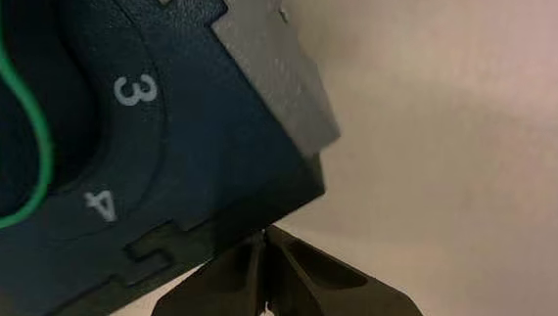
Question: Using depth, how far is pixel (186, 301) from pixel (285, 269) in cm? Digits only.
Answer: 3.2

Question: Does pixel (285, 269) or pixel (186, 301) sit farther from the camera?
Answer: pixel (285, 269)

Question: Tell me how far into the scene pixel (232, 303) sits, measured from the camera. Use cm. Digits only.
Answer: 8.1

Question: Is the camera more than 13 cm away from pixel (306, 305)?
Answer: no

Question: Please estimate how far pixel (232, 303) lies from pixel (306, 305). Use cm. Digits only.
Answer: 1.6

